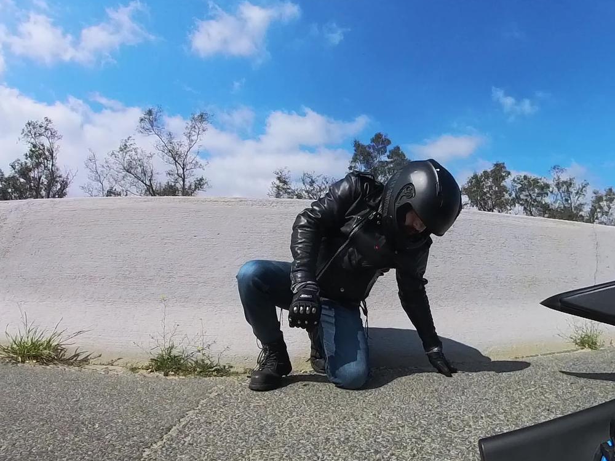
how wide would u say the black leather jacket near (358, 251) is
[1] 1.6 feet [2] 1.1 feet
[1]
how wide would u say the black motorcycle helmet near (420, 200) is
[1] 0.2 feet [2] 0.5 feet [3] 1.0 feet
[3]
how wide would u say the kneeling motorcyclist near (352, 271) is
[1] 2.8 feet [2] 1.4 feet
[1]
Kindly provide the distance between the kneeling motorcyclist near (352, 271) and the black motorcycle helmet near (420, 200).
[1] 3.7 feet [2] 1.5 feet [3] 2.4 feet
[2]
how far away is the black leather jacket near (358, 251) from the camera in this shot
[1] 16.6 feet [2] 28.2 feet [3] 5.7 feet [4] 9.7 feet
[4]
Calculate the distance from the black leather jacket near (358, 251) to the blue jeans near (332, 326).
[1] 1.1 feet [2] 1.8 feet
[1]
